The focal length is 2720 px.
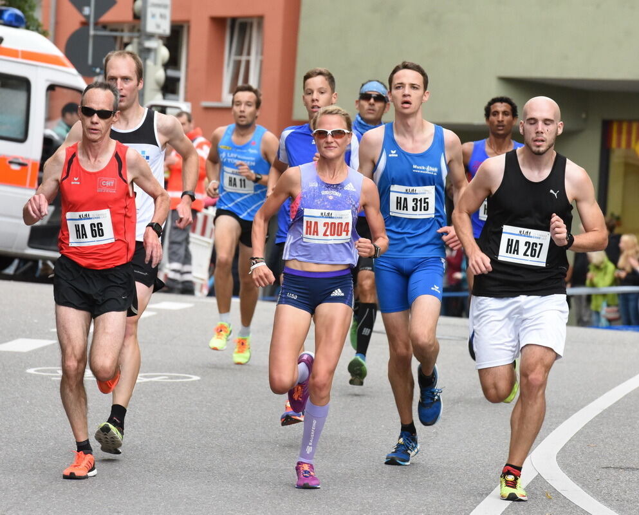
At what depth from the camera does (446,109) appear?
1842 inches

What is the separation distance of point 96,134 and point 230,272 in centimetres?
933

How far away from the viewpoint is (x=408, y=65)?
16.4m

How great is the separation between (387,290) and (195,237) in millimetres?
22249

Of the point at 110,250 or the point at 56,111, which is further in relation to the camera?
the point at 56,111

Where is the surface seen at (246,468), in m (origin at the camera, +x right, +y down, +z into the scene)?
(-0.41, 1.18, 15.19)

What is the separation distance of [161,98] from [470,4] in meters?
8.20

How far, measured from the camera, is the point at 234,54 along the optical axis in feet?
175

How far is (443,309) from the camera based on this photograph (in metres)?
39.5

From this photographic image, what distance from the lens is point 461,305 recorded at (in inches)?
1528

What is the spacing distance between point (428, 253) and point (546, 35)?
93.7ft

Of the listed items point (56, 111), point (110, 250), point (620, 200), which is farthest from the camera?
point (620, 200)

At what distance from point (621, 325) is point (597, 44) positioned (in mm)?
9026

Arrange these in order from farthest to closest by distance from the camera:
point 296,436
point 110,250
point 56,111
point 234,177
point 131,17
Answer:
1. point 131,17
2. point 56,111
3. point 234,177
4. point 296,436
5. point 110,250

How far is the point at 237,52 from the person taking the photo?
2094 inches

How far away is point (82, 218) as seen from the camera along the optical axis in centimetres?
1433

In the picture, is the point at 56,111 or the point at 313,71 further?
the point at 56,111

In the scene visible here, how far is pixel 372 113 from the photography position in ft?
68.0

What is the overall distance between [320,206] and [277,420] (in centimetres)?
411

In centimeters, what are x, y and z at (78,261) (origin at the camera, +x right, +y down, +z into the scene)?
(-127, 2, 1434)

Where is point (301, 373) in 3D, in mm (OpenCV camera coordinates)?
(-102, 658, 15414)

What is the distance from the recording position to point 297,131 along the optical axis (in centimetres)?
1894

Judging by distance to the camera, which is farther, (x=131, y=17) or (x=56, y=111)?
(x=131, y=17)
